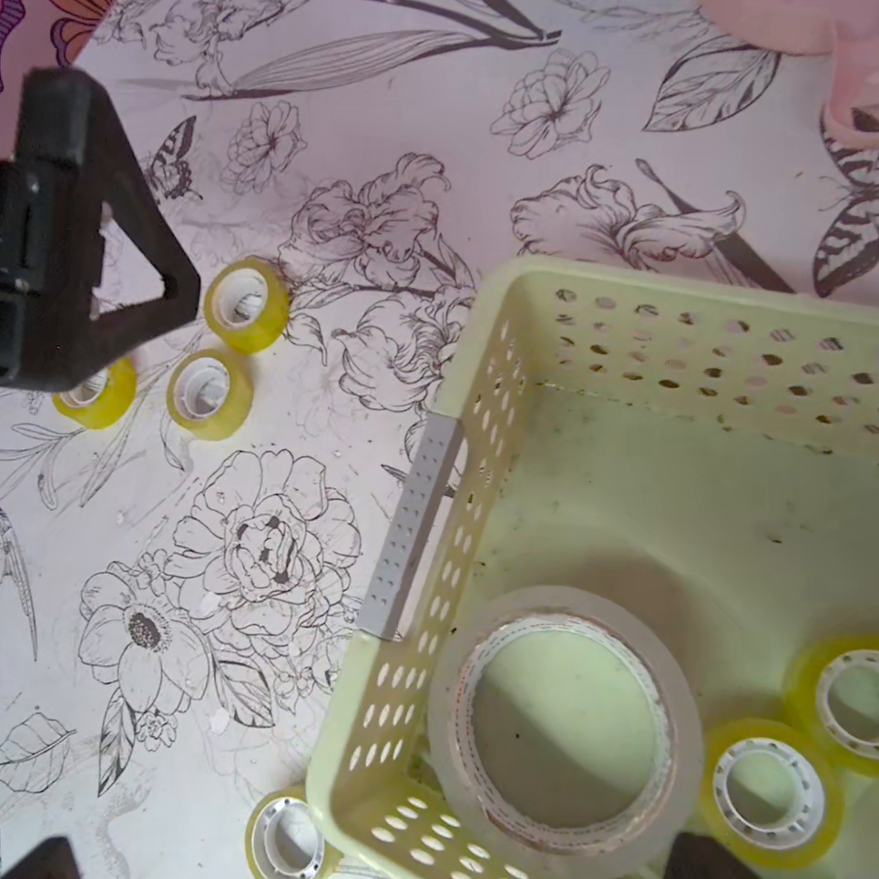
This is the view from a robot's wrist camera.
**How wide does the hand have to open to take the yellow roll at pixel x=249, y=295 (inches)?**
About 2.1 in.

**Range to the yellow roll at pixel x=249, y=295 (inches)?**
About 14.7 in.

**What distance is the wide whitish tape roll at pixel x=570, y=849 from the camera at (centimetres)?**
About 21.5 cm.

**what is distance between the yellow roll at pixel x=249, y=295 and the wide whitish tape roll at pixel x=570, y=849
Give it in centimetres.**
About 31.8 cm.

